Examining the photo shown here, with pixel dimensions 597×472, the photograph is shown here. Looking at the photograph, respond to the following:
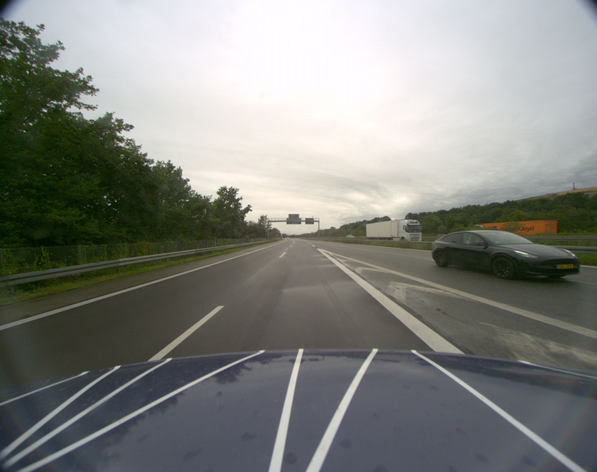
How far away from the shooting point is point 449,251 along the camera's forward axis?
9.33m

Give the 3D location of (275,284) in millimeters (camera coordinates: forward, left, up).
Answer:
(7834, 831, -1741)

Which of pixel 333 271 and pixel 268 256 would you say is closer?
pixel 333 271

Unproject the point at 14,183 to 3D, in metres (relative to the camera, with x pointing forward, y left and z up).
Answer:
(8.82, 11.17, 2.04)

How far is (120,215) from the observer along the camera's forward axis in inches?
634

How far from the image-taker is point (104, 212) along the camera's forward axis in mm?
16093

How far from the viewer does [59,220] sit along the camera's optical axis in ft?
34.3

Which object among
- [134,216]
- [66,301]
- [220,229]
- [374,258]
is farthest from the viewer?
[220,229]

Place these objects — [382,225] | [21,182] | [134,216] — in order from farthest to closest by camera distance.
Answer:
[382,225] > [134,216] > [21,182]

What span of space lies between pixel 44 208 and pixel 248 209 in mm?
33926

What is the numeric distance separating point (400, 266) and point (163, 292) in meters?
10.0

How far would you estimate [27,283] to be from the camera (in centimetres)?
711

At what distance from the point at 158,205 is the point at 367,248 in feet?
66.2

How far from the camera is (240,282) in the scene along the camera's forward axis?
28.4ft

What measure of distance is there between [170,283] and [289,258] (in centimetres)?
923

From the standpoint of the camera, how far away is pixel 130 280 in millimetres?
10131

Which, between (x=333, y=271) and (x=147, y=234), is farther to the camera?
(x=147, y=234)

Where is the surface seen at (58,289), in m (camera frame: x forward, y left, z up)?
(8.06, 8.71, -1.95)

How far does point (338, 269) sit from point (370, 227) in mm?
40667

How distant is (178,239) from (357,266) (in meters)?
18.5

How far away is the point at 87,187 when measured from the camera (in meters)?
12.2

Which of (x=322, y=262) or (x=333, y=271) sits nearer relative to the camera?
(x=333, y=271)

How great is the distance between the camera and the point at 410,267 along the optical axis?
9.92m
